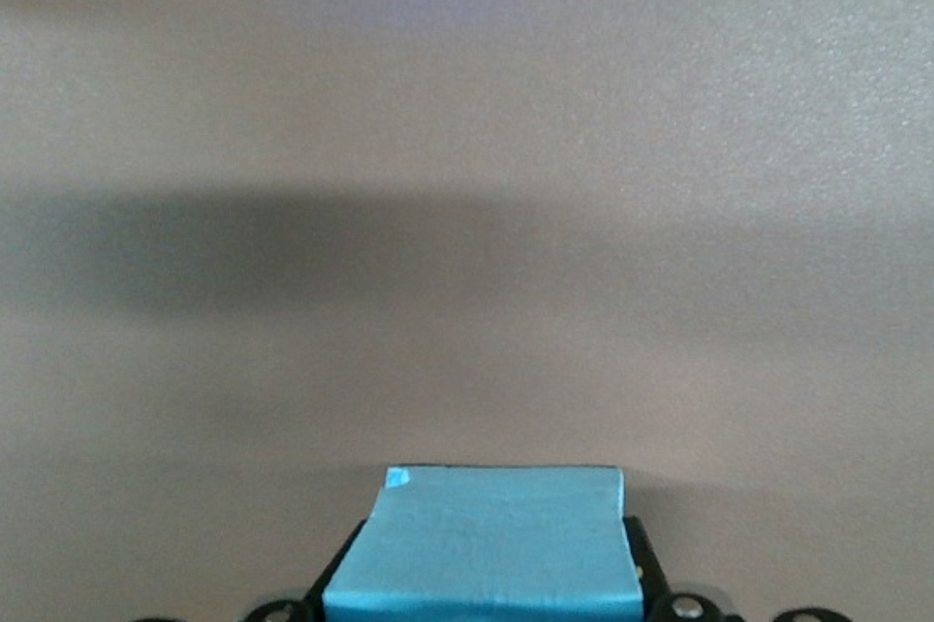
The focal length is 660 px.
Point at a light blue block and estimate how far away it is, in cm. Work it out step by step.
Position in the image: (484, 590)
Endpoints: (327, 587), (639, 587)
Size in the image = 639 - 327 = 312 px
Real size ≈ 5.8 cm
Distance from the camera = focal length · real size / size in the image = 660 · 5.8 / 312 = 12.3 cm
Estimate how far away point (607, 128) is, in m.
0.15
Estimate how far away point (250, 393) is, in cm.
17.2
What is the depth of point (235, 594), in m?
0.18
